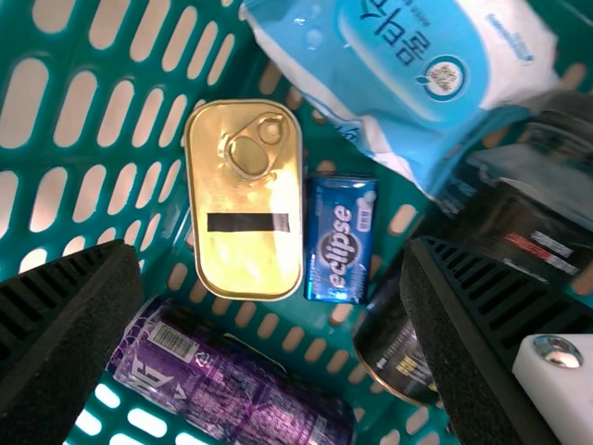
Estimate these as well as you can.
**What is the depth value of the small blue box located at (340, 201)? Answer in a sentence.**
The distance between the camera and the small blue box located at (340, 201) comes out to 19.9 cm.

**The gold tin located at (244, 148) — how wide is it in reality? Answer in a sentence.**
Edge to edge, the gold tin located at (244, 148) spans 5.6 cm.

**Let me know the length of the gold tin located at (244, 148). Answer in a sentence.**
Along its longest axis, the gold tin located at (244, 148) measures 10.0 cm.

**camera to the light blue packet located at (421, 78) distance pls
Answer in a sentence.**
In camera coordinates, the light blue packet located at (421, 78) has a depth of 16.1 cm.

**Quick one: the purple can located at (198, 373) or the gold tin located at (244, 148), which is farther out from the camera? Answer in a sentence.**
Between the gold tin located at (244, 148) and the purple can located at (198, 373), the greater distance from the camera belongs to the purple can.

